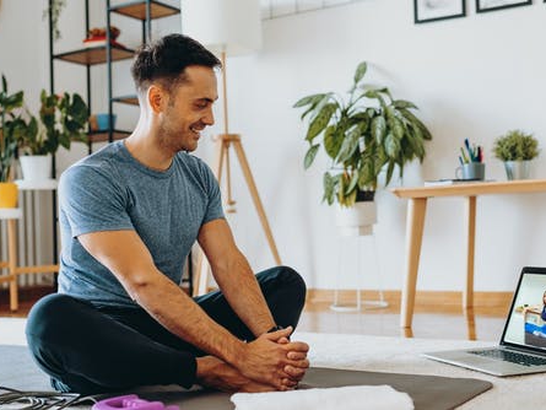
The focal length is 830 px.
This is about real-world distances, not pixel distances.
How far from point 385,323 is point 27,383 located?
1.59m

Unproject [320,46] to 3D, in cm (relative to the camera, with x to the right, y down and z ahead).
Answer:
(25, -82, 426)

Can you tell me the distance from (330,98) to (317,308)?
1.08 meters

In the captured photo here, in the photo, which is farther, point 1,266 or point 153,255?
point 1,266

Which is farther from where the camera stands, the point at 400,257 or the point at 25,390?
the point at 400,257

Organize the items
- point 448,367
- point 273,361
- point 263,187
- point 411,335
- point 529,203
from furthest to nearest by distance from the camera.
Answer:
point 263,187 → point 529,203 → point 411,335 → point 448,367 → point 273,361

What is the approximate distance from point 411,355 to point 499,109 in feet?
5.95

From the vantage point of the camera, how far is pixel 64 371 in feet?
5.68

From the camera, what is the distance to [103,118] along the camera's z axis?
4611 mm

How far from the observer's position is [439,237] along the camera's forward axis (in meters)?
3.94

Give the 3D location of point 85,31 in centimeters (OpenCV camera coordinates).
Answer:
(-121, -112, 530)

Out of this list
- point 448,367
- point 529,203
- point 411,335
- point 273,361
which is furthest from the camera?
point 529,203

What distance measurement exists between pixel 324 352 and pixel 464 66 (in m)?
1.94

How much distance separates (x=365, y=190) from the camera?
3845mm

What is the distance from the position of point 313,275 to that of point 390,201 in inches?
22.7

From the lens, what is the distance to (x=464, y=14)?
385 centimetres

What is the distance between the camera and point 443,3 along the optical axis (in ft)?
12.8

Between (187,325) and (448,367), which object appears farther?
(448,367)

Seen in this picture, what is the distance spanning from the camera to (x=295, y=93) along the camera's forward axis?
434 cm

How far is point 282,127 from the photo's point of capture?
4.38 m

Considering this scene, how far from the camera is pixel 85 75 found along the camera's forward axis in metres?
5.30

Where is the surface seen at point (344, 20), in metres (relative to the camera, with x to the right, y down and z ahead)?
(0.36, -0.93, 4.19)

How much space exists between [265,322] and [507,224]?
2.20 meters
